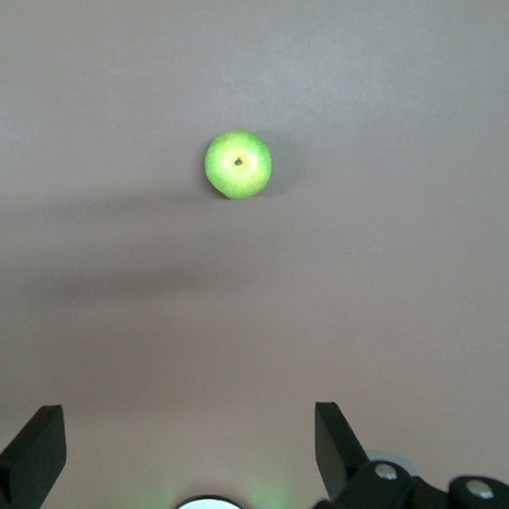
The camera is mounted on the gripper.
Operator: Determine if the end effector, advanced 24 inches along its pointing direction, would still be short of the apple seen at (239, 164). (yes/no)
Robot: no
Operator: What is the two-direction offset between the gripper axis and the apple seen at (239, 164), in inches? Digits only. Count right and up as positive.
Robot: (1, 5)
